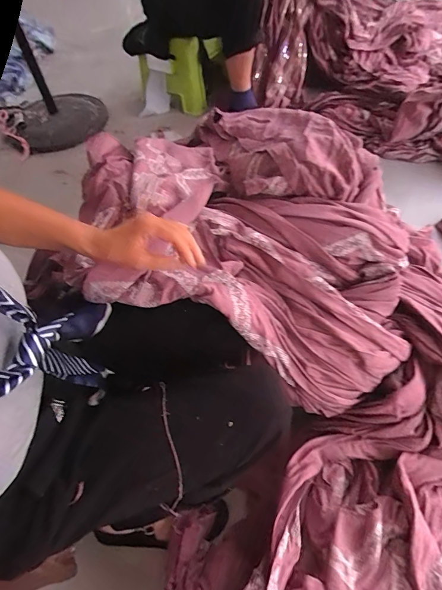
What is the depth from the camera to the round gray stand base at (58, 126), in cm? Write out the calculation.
Edges: (20, 134), (107, 108)
True span across the line of sight ~ 36.4 cm
Span in pixels = sqrt((107 - 20)**2 + (134 - 108)**2) = 91 px
Focal length ~ 350 px
Distance from the camera = focal length * true span / span in pixels = 350 * 36.4 / 91 = 140.0 cm
